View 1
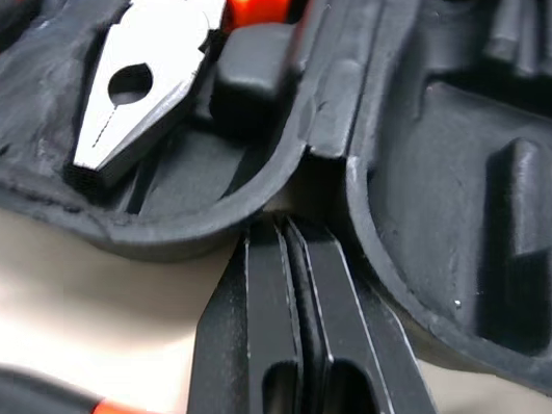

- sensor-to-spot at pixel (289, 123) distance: 79 millimeters.
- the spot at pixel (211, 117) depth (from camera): 101 millimeters.
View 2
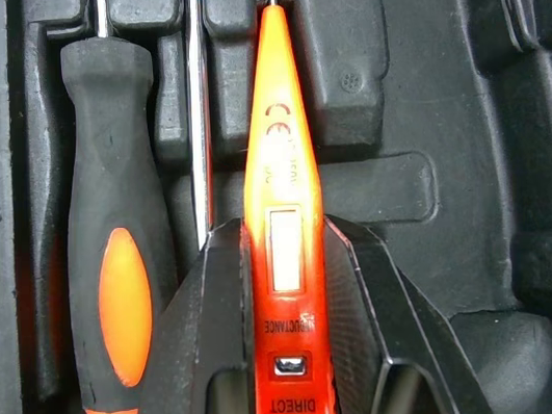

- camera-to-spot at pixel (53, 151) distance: 98 millimeters.
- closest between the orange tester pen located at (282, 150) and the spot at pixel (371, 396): The spot at pixel (371, 396).
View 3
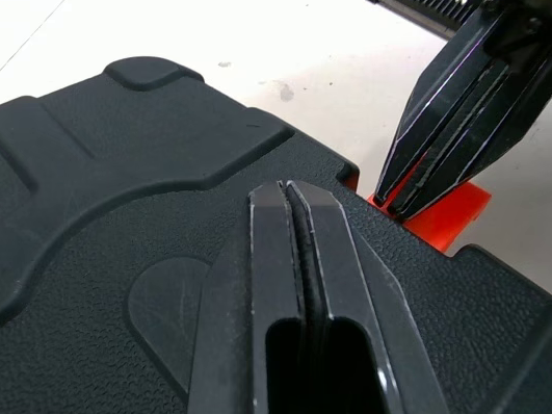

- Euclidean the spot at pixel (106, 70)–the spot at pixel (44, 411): 128 millimeters.
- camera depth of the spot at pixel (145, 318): 85 millimeters.
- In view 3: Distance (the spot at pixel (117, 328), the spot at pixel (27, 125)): 85 millimeters.
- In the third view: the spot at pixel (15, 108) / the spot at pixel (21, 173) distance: 37 millimeters.
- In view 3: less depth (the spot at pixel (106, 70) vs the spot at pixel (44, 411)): The spot at pixel (44, 411).
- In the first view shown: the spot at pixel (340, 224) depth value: 78 millimeters.
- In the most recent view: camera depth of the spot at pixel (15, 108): 139 millimeters.
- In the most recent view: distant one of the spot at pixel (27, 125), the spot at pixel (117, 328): The spot at pixel (27, 125).
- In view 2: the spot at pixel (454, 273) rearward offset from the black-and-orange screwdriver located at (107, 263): 26 millimeters.
